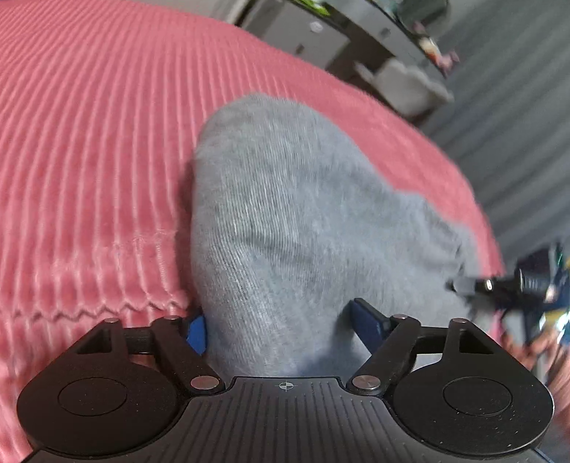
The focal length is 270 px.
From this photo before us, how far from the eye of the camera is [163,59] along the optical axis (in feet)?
0.716

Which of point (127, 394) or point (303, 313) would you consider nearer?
point (127, 394)

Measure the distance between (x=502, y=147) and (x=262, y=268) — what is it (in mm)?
1548

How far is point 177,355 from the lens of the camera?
0.071 metres

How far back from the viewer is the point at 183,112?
19.9 centimetres

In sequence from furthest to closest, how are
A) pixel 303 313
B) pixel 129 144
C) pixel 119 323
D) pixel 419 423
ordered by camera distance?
pixel 129 144
pixel 303 313
pixel 119 323
pixel 419 423

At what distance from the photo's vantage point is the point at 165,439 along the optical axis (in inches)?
1.55

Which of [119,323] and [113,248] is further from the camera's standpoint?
[113,248]

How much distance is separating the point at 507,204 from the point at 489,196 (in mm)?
110

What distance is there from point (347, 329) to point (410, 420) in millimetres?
88

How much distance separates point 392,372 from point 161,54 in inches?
12.45

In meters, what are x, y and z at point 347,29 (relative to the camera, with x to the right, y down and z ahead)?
(0.319, -1.058, 1.123)

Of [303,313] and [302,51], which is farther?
[302,51]

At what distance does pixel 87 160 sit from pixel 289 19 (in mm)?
1253

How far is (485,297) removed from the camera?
0.742 ft

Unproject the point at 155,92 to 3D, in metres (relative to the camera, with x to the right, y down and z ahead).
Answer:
(-0.110, -0.119, 0.194)

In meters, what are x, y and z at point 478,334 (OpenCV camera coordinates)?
(0.069, 0.036, 0.074)

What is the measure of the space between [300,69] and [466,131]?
1355mm

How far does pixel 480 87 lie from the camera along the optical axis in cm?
113.2

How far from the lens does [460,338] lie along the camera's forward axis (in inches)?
3.11

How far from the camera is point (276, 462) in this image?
0.037m

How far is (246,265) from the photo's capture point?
0.114 meters

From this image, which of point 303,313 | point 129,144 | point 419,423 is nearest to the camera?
point 419,423
